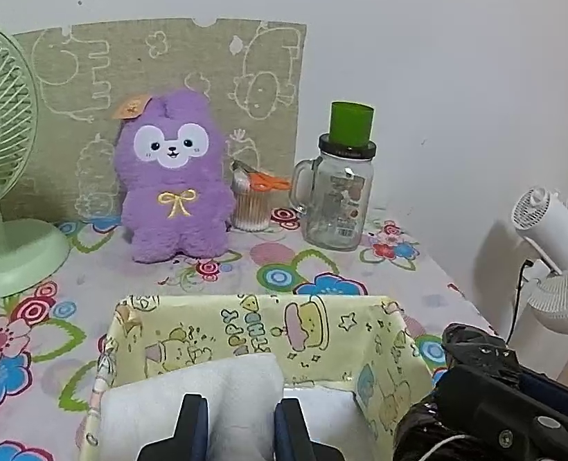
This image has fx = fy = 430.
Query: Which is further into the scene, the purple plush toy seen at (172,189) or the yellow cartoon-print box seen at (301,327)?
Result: The purple plush toy
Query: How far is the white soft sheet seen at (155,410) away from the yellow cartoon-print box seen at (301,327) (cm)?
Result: 16.8cm
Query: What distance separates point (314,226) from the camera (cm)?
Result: 55.2cm
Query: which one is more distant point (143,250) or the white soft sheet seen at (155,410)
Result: Point (143,250)
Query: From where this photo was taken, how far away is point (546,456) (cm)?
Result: 7.1cm
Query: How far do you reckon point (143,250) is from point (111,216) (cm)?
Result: 15.0cm
